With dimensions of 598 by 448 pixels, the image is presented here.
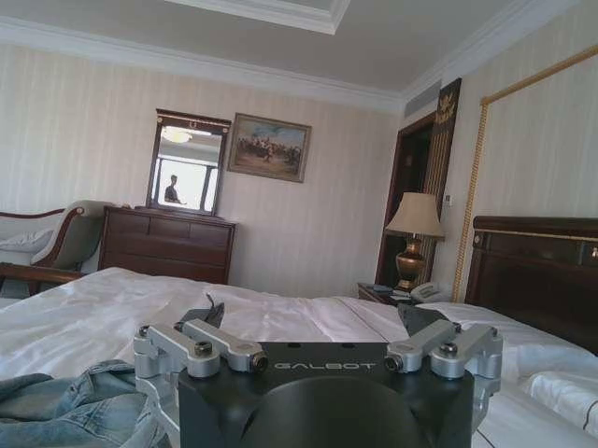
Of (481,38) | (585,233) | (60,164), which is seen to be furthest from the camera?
(60,164)

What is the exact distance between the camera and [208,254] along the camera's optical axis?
335.9cm

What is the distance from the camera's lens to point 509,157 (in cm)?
213.6

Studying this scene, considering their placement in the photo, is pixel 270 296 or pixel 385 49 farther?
pixel 385 49

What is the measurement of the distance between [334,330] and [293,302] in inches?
21.19

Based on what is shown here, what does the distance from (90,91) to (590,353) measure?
431.9cm

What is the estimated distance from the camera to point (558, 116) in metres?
1.81

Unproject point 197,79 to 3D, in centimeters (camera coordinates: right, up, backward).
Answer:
(-100.1, 151.5, -376.4)

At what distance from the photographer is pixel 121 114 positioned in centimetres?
368.9

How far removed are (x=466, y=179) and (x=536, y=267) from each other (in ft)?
3.12

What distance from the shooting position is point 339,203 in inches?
157.45

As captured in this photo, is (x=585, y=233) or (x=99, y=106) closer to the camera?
(x=585, y=233)

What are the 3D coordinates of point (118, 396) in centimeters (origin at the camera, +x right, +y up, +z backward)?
(-23.9, -23.1, -49.0)

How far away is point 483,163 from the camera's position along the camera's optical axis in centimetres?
238.1

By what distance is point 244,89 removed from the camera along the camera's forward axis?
3.82 meters

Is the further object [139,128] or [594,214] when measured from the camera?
[139,128]

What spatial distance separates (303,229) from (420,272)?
1545 mm

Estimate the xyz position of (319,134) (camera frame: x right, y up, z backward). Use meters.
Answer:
(0.265, 0.983, -3.940)

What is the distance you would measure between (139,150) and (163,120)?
397mm

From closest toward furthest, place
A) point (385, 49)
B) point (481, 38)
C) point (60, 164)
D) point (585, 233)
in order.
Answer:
point (585, 233) < point (481, 38) < point (385, 49) < point (60, 164)

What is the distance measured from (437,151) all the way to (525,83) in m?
0.95

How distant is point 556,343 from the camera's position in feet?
4.72

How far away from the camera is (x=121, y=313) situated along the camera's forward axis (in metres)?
1.20
